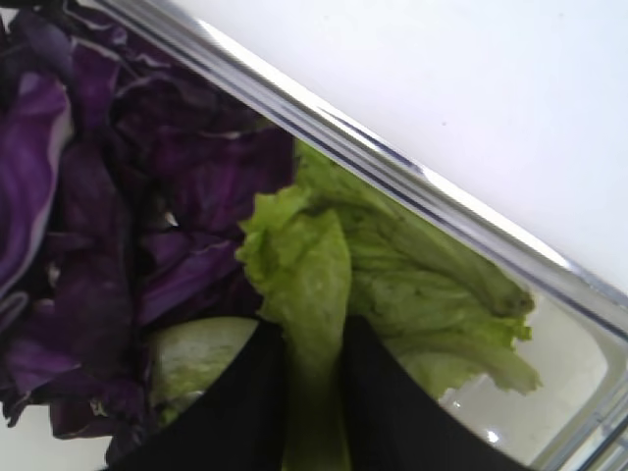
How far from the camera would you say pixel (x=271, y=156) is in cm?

12.0 cm

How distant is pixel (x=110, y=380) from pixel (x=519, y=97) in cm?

13.7 cm

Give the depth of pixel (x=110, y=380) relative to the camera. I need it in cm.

13.0 cm

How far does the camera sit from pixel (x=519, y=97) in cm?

13.5 cm

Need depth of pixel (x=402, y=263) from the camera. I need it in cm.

12.4 cm

